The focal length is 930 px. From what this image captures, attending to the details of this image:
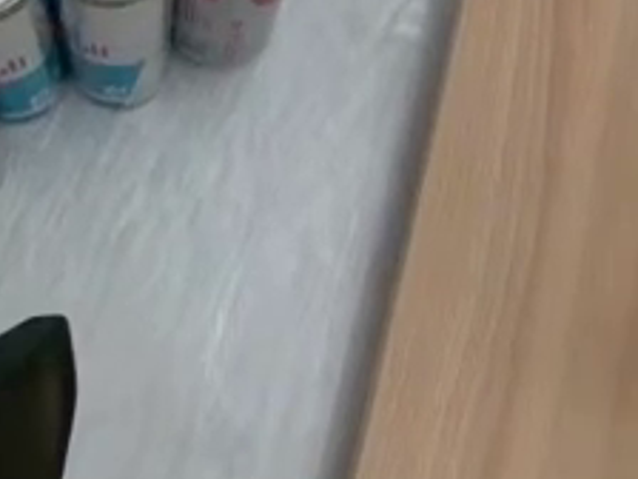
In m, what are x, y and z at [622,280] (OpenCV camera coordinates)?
(0.153, 0.021, 0.472)

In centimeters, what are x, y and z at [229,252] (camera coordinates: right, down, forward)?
(-4.7, 0.6, 48.2)

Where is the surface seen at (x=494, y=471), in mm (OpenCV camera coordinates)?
(82, 109, 441)

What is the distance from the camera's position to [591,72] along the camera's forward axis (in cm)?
48.9

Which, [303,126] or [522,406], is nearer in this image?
[522,406]

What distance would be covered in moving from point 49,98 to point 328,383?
20.3 centimetres

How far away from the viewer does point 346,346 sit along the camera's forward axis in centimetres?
48.4

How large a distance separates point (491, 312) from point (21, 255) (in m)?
0.235

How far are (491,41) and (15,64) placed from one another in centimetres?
23.8

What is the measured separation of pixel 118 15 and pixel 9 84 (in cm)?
7.6

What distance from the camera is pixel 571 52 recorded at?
1.605ft

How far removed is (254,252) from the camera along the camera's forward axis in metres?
0.484

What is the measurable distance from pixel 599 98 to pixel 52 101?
0.940ft

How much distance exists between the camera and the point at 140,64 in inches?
17.05

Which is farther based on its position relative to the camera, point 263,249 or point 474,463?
point 263,249

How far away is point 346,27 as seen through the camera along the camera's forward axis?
51.8 centimetres

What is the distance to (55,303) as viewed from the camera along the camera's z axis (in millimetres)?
460

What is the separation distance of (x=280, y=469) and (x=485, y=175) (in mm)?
179

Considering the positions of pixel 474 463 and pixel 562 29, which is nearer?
pixel 474 463

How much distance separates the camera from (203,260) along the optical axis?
18.83 inches

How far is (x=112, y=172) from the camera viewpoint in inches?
18.79
